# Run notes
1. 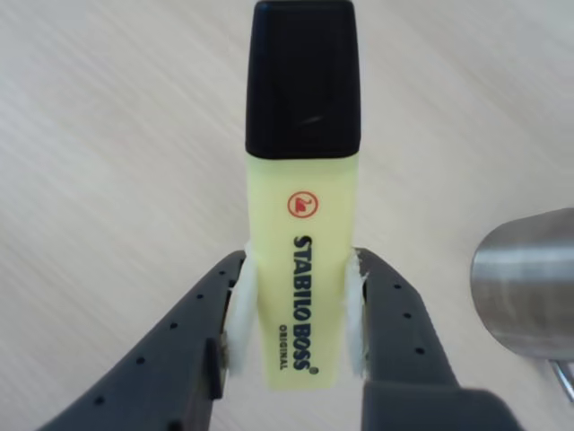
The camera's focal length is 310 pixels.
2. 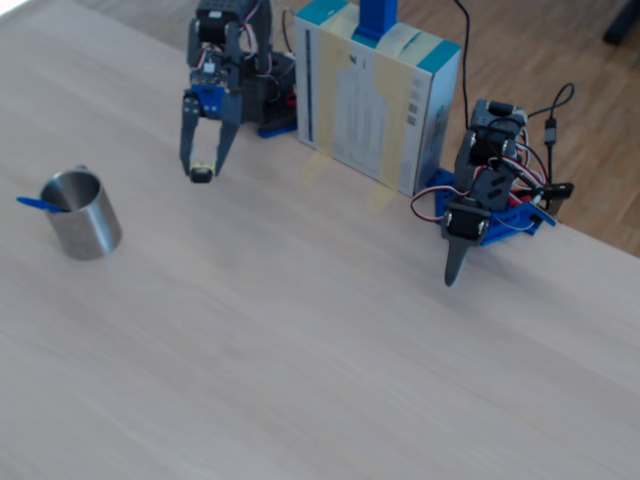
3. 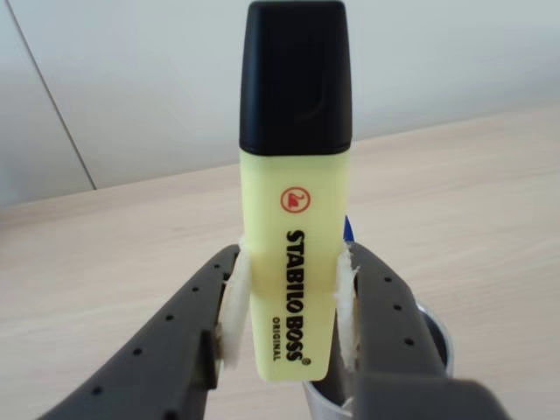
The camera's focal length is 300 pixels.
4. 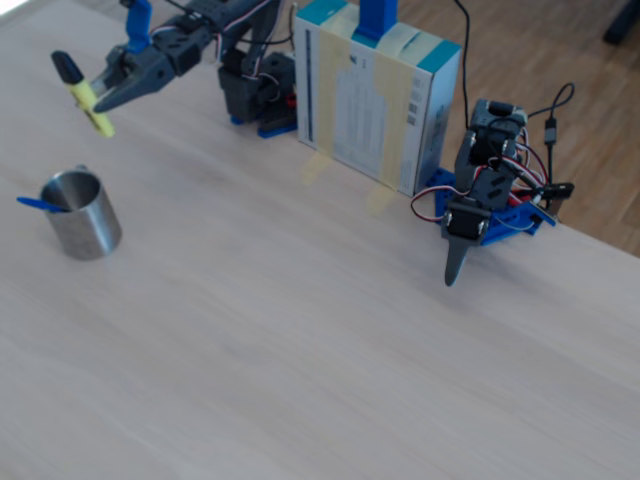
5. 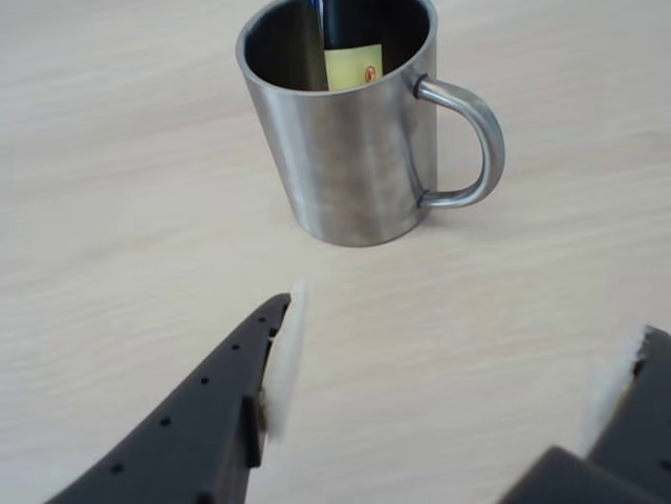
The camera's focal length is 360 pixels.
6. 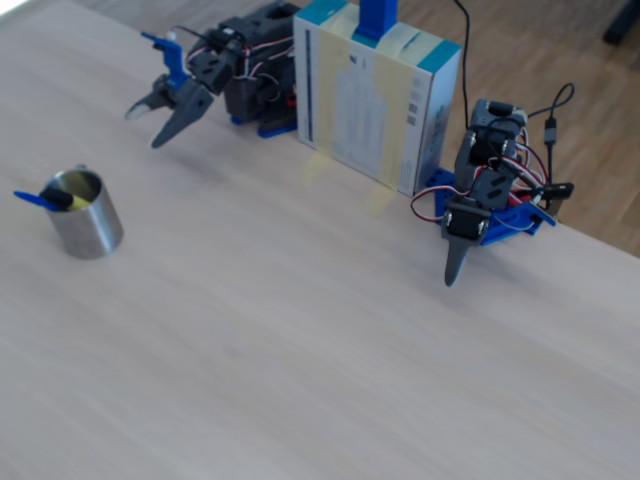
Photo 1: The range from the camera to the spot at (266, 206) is 99 mm.
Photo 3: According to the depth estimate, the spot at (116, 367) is 66 mm from the camera.
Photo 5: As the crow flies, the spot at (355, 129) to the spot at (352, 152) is 13 mm.
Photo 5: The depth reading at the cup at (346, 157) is 197 mm.
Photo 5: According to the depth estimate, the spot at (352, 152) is 195 mm from the camera.
